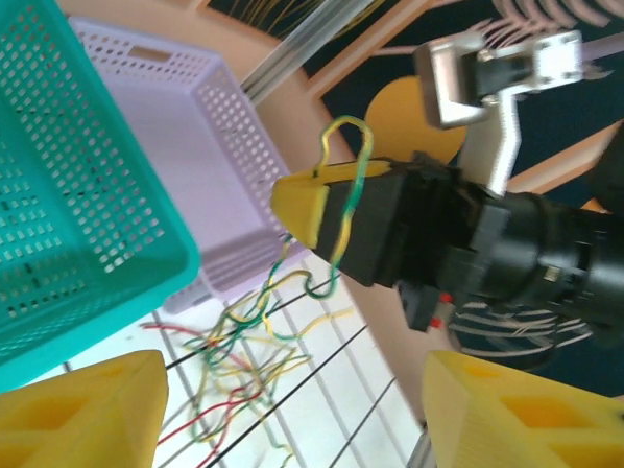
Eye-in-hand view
[INFO] the teal basket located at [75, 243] distance (gripper tips): 36.1 cm
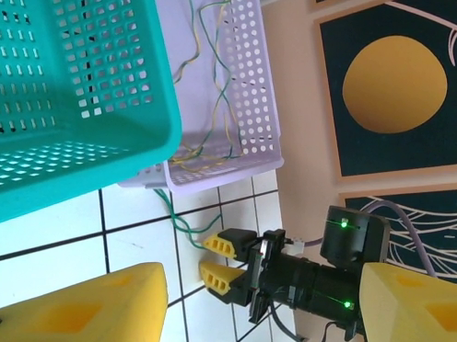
[INFO] the teal basket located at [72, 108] distance (gripper tips): 30.5 cm
